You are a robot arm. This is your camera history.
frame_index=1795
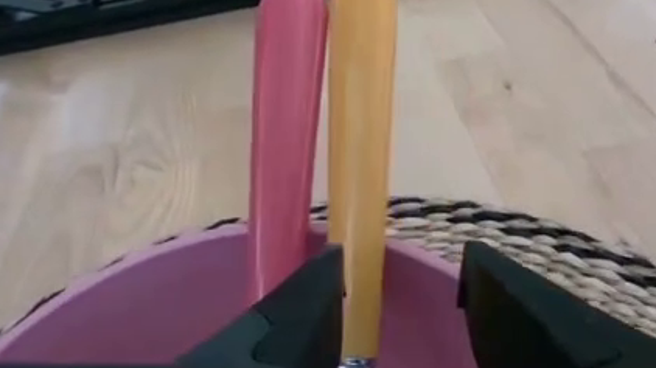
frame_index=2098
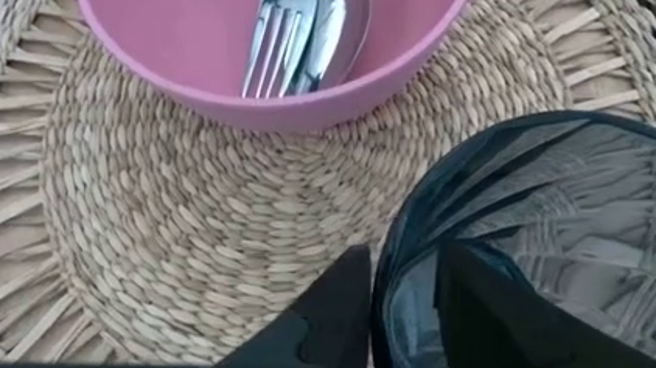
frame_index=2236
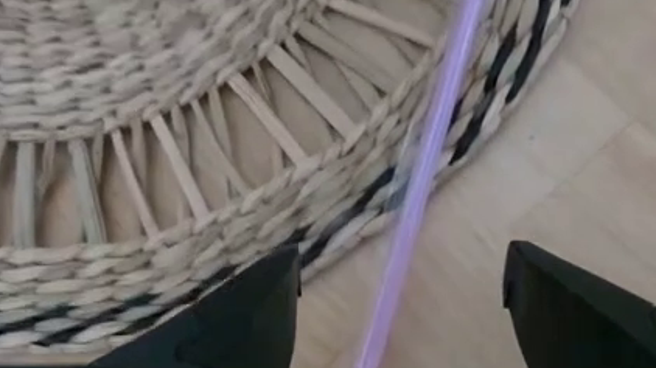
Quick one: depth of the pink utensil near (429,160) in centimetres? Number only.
14.3

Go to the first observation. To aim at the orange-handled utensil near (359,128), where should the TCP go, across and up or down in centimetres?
left by 0.8, up by 2.4

